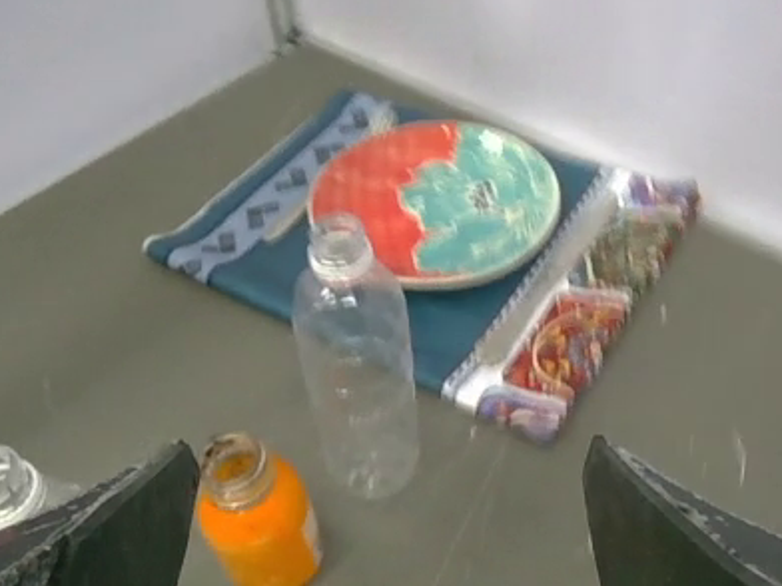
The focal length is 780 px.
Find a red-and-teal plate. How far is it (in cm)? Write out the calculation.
Location: (455, 200)
Edge pixels: (310, 205), (559, 205)
Size in the image = 559 - 310 = 249 px
True size ≈ 21.7 cm
Distance = focal length × true size / size in the image = 780 × 21.7 / 249 = 68.0 cm
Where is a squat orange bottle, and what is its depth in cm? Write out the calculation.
Location: (256, 515)
Edge pixels: (205, 539), (303, 490)
Size in the image = √((303 - 205)² + (539 - 490)²) = 110 px
True size ≈ 6.0 cm
Distance = focal length × true size / size in the image = 780 × 6.0 / 110 = 42.5 cm
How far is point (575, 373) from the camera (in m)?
0.565
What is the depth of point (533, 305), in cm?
62.1
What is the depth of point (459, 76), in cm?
83.5
